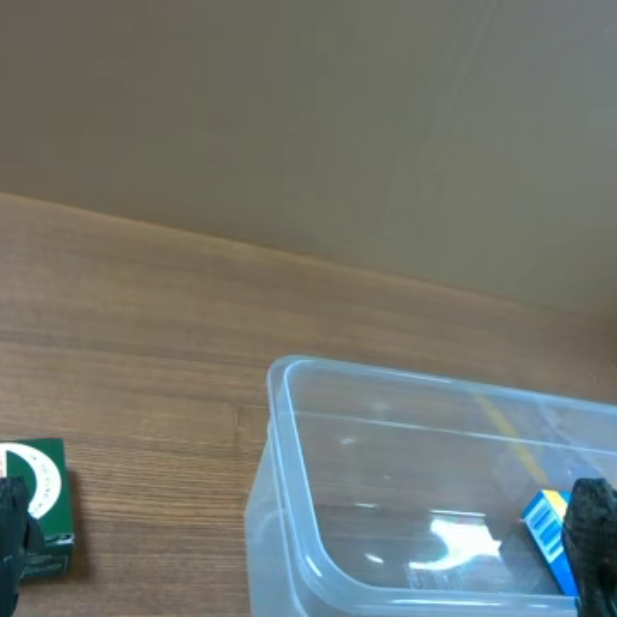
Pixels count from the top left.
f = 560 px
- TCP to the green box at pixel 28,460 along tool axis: 14 cm
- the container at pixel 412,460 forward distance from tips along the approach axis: 19 cm
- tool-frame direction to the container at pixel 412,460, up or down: down
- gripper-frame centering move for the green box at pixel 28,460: left 13 cm and down 11 cm
